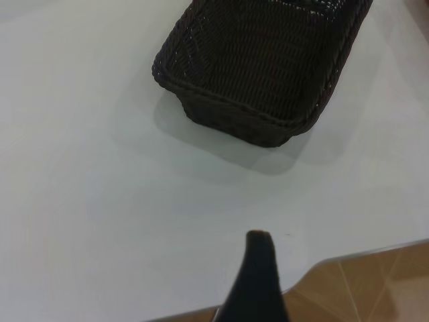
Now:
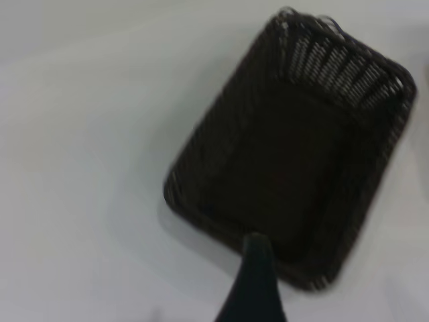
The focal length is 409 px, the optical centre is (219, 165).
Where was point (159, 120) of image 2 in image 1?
[148, 43]
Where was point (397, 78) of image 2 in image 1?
out of view
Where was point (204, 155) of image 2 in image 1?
[188, 49]
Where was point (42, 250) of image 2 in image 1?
[52, 155]
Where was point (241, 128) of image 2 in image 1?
[224, 39]
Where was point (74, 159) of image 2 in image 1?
[74, 81]
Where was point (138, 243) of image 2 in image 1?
[138, 142]
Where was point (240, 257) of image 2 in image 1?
[233, 145]
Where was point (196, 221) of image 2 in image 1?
[183, 87]
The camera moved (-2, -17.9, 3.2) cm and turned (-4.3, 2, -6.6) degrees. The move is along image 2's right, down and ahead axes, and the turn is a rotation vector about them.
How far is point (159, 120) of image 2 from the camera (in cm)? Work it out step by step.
Same point in image 1: (148, 43)
Lens distortion: small
Corrected for the turn = (148, 43) rotated by (4.3, -2, 6.6) degrees = (148, -1)
Disparity in y = -1 - 120 = -121 px
Pixels from centre = -1 - 165 = -166 px
Depth = (focal length * move down - pixels from centre * move ahead) / disparity = (409 * (-17.9) - (-166) * 3.2) / (-121) = (-7321.1 - (-531.2)) / (-121) = -6789.9 / (-121) = 56.1 cm
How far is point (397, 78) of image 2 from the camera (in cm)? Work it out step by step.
Same point in image 1: out of view, so can't triangulate
Estimated depth ~ 49.4 cm
